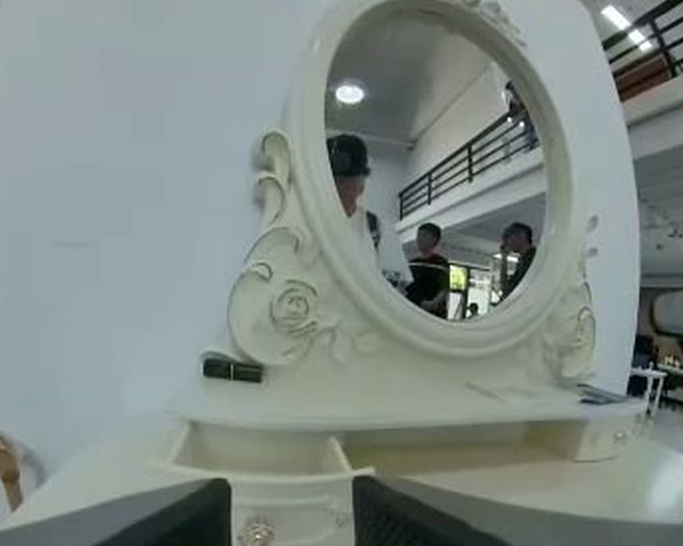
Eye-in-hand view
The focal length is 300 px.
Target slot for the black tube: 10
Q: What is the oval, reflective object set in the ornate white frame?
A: A mirror
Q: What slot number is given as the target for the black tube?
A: The target slot for the black tube is 10.
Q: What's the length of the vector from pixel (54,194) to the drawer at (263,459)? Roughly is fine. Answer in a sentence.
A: My estimate is 48 centimetres.
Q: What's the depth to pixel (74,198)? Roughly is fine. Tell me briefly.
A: Somewhere near 34 centimetres.
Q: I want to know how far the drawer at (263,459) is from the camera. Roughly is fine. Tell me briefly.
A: Estimated at 25 centimetres.
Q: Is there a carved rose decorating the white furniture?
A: Yes, there is a carved rose on the white furniture.
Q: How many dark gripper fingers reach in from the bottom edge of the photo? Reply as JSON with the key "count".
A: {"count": 2}
